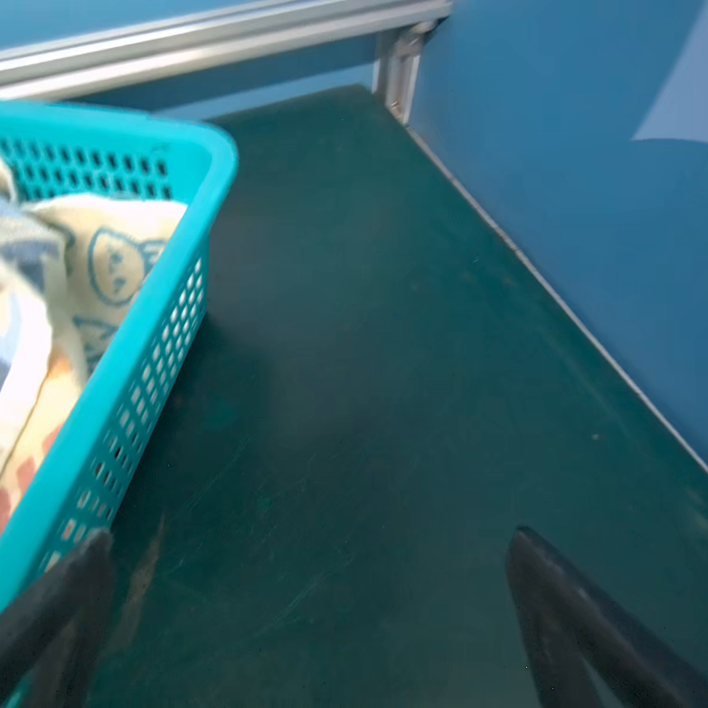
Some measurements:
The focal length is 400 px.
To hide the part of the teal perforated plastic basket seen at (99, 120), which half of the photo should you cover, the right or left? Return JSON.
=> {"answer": "left"}
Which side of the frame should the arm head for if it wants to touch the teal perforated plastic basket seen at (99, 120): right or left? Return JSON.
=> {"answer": "left"}
